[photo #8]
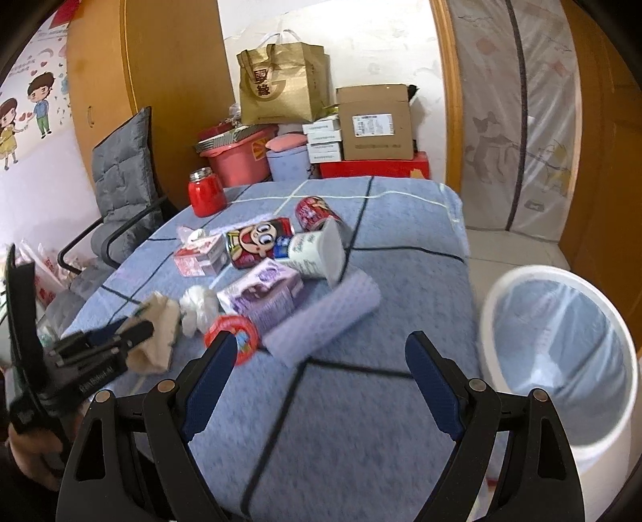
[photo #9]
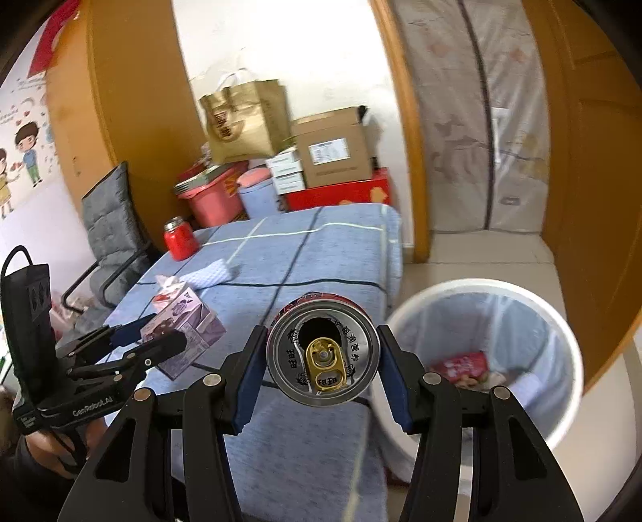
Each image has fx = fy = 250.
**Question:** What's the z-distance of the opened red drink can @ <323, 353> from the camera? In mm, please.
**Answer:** 100 mm.

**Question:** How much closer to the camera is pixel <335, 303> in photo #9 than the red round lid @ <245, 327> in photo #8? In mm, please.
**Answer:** 92 mm.

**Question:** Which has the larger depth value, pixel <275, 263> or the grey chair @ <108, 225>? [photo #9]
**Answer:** The grey chair @ <108, 225>.

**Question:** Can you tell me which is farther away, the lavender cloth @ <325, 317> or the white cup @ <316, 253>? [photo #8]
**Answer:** The white cup.

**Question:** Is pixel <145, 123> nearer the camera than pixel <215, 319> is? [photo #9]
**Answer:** No.

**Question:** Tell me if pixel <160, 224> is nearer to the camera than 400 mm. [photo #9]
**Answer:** No.

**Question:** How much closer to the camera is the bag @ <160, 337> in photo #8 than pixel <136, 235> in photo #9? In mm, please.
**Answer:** 412 mm.

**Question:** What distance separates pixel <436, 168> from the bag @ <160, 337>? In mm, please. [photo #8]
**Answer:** 1028 mm.

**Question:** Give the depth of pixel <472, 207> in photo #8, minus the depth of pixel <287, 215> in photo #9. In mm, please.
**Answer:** 526 mm.

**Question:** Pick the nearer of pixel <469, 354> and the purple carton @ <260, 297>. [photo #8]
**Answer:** Pixel <469, 354>.

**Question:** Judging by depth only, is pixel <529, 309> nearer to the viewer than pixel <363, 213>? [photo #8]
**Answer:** Yes.

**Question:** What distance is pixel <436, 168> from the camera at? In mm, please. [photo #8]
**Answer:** 857 mm.

